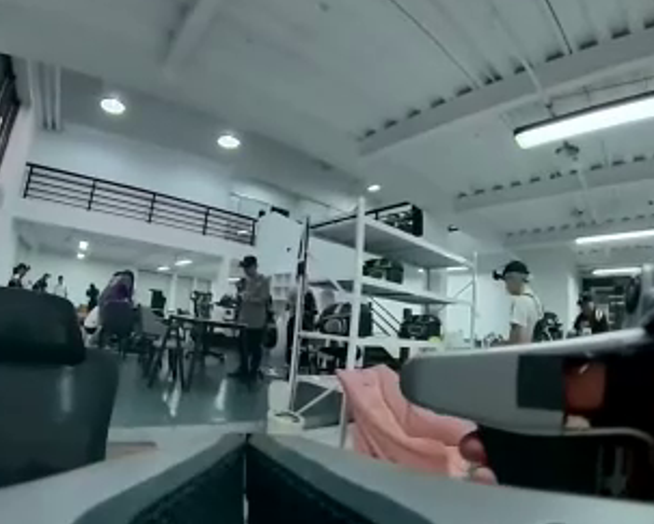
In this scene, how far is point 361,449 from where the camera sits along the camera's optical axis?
1582mm

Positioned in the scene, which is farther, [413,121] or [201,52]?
[413,121]

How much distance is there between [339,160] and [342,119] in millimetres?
393

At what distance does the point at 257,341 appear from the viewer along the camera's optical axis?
382.8cm

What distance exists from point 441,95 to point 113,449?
337.6 cm

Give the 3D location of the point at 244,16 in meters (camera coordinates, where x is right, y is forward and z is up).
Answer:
(-0.431, 1.733, 1.545)

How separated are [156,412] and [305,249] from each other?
1726 millimetres

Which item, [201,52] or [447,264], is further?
[447,264]

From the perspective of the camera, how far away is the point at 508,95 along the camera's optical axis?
2218 millimetres

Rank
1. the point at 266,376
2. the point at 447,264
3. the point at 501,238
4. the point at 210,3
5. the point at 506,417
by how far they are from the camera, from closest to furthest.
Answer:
the point at 506,417 < the point at 210,3 < the point at 447,264 < the point at 266,376 < the point at 501,238

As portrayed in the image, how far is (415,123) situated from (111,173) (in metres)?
5.261

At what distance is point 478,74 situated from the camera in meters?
2.210

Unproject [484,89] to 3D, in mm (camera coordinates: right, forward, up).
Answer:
(1230, 2327, 1286)

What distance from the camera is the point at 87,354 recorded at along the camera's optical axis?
2.097ft

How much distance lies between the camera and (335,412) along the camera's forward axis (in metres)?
2.833

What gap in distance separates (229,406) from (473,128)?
3.283m

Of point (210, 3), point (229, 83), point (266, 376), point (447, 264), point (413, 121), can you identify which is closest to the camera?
point (210, 3)

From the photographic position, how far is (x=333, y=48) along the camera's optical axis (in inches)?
80.76

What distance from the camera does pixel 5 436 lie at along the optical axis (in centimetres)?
41.9

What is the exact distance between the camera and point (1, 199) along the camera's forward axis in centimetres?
385.7

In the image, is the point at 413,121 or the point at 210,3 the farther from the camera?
the point at 413,121

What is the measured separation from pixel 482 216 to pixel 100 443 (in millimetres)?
5243

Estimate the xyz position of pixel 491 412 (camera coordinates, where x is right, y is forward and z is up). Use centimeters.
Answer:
(6.5, 11.8, -5.6)
